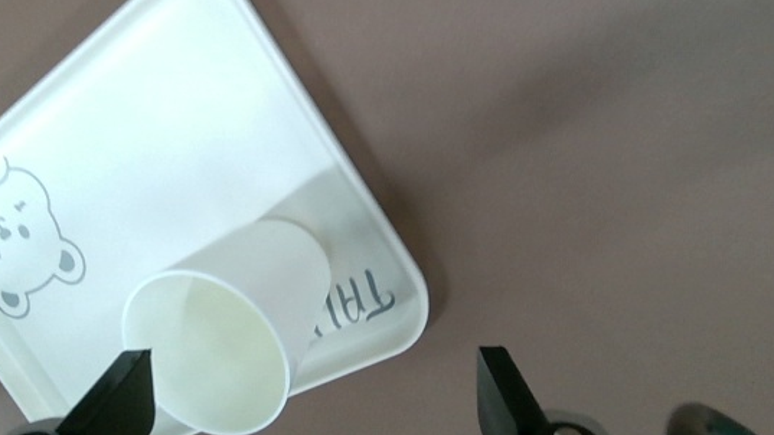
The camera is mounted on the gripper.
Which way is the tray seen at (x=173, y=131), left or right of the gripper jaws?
Left
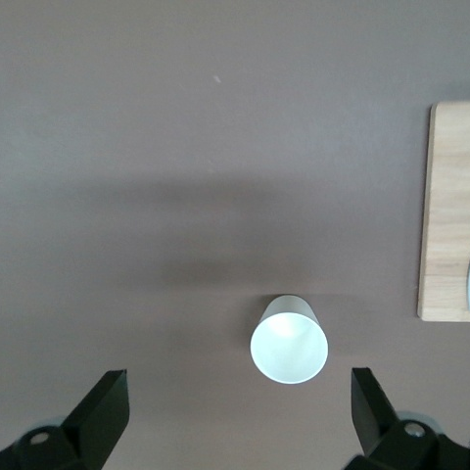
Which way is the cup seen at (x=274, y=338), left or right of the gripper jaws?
Right
